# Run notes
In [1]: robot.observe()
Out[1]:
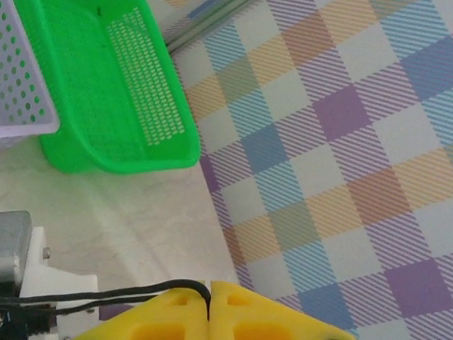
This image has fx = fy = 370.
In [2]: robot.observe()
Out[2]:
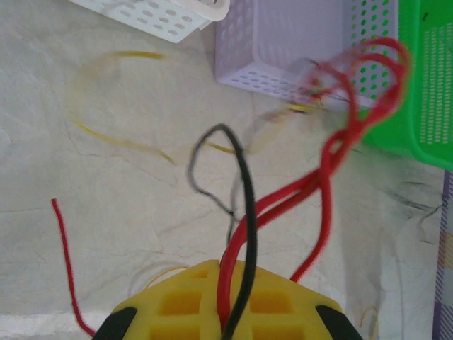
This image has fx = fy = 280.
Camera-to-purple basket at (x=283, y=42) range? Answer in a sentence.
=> I'd say 0.369 m.
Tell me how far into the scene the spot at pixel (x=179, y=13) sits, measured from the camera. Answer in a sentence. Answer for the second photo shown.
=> Its depth is about 0.222 m.
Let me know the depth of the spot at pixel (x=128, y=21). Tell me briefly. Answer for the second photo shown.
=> 0.249 m, roughly.
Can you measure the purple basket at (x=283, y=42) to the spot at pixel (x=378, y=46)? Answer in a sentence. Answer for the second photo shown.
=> It comes to 0.146 m.
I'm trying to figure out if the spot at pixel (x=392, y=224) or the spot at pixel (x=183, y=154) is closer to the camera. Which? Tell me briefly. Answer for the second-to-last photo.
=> The spot at pixel (x=183, y=154).
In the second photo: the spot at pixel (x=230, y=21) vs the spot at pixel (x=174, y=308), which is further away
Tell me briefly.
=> Farther: the spot at pixel (x=230, y=21)
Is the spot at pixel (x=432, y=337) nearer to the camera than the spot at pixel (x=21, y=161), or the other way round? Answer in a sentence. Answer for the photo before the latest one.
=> That would be the spot at pixel (x=21, y=161).
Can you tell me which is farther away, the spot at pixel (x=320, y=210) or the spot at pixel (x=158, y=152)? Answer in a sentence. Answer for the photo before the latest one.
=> My answer is the spot at pixel (x=320, y=210).
